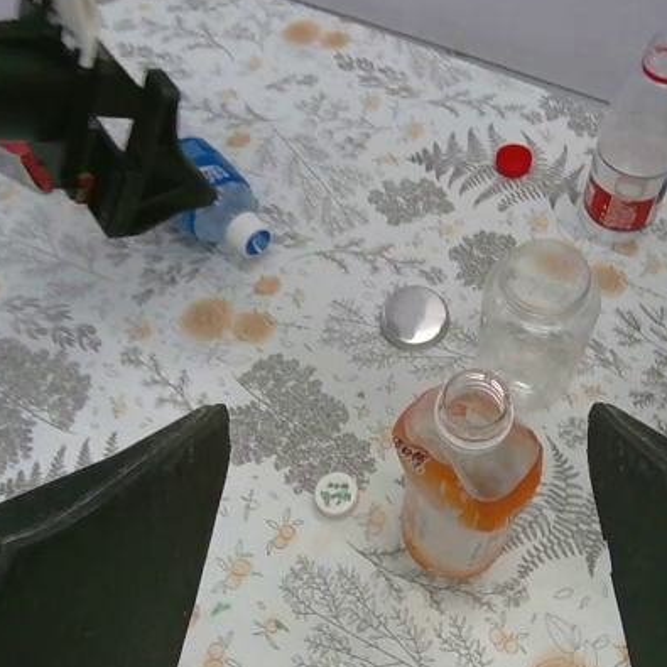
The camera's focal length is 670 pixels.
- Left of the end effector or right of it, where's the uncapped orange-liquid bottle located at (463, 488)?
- For the uncapped orange-liquid bottle located at (463, 488), it's right.
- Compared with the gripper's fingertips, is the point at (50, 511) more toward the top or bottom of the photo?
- The point at (50, 511) is closer to the bottom edge than the gripper's fingertips.
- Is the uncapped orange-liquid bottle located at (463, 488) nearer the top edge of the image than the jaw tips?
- No.
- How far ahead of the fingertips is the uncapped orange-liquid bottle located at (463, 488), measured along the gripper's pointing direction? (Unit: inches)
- I'd say 1.9 inches.
